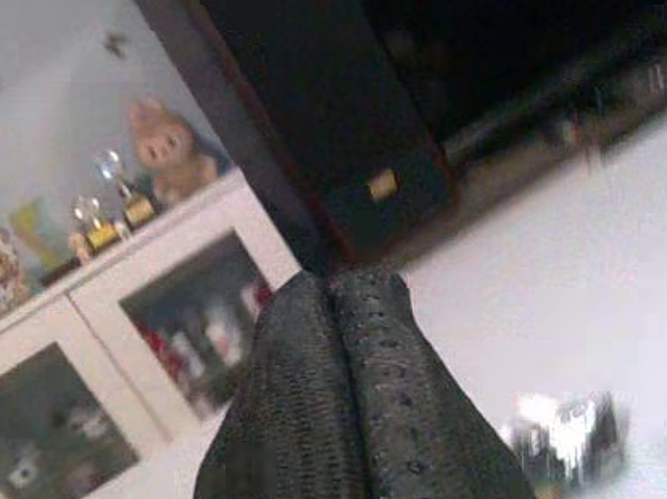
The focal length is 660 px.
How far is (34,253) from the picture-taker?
1.229 metres

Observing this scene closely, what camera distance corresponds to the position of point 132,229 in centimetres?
124.6

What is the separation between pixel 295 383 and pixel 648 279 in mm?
425

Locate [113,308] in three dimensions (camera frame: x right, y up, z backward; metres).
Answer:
(-0.356, -0.097, -1.032)

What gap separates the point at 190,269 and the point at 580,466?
2.752 feet

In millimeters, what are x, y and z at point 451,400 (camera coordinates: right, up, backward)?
(12, -16, -68)

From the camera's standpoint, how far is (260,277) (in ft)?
3.692

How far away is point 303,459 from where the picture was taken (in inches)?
2.38

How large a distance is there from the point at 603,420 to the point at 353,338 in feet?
0.945

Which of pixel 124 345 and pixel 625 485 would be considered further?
pixel 124 345

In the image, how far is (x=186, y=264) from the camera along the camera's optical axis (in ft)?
3.467

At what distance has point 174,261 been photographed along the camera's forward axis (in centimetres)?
104.4

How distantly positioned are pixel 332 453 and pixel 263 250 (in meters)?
1.018

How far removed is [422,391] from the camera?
0.066m

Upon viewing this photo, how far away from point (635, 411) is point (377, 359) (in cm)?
30.5

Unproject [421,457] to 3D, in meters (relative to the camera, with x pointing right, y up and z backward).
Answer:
(0.008, -0.019, -0.060)

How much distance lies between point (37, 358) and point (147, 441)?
0.227 metres

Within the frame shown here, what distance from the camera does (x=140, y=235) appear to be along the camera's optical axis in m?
1.036

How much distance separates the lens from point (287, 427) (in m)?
0.063
